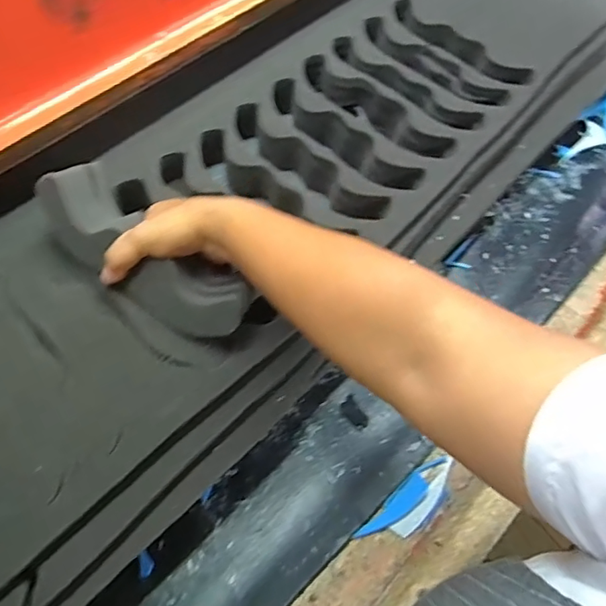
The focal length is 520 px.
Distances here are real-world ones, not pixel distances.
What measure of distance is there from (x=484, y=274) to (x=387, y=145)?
190 millimetres

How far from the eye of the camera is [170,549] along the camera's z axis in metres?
0.476

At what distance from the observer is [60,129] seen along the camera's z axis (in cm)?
50.9

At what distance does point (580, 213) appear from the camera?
66.7 centimetres

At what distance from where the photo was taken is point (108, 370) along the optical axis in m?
0.446

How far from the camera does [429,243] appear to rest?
0.584m

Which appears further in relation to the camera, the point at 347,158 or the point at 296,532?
the point at 347,158

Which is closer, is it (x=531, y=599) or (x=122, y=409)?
(x=531, y=599)

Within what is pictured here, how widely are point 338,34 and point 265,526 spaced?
0.594 meters

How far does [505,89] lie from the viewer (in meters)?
0.637

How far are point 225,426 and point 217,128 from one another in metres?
0.332

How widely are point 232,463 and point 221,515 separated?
1.87 inches

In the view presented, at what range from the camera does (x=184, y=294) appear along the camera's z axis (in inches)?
17.76

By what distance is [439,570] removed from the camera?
0.425m

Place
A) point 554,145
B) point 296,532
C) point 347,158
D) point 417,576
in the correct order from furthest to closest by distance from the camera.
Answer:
point 554,145 → point 347,158 → point 296,532 → point 417,576

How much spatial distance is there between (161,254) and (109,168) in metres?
0.135

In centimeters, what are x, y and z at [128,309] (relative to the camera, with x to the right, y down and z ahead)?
(-15.6, 0.6, 46.7)

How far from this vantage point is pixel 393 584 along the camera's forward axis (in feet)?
1.470

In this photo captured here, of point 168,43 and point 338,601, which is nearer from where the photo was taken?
point 338,601

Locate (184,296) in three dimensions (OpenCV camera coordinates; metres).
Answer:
(-0.102, -0.005, 0.451)

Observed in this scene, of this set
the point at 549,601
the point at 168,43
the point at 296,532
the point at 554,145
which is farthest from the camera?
the point at 554,145

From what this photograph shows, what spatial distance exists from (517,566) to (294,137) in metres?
0.471

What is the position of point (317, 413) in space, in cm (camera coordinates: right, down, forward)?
(1.5, 11.3, 54.0)
